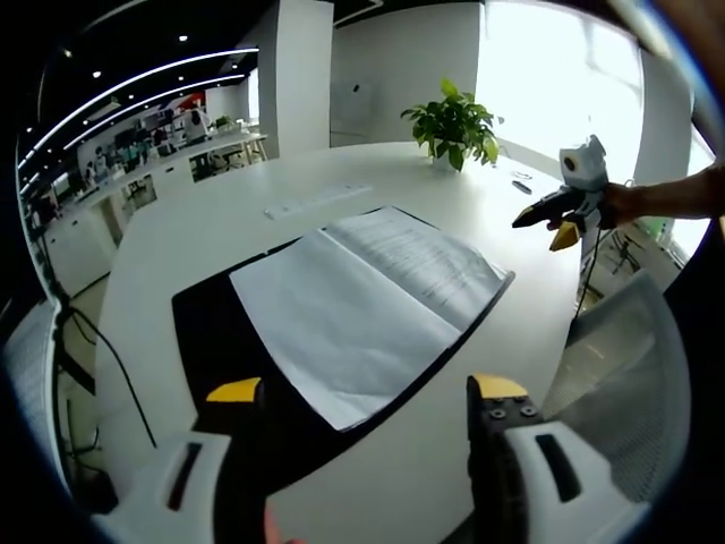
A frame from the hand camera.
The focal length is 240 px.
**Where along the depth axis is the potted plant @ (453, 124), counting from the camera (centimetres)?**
71.0

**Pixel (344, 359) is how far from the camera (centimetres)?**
24.1

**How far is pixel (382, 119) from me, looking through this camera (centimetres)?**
267.3

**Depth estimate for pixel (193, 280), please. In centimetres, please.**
32.6

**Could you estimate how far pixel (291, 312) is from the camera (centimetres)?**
28.8

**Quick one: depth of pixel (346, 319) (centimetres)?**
28.3

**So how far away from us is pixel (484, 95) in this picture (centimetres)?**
174.5

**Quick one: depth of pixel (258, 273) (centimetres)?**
34.4

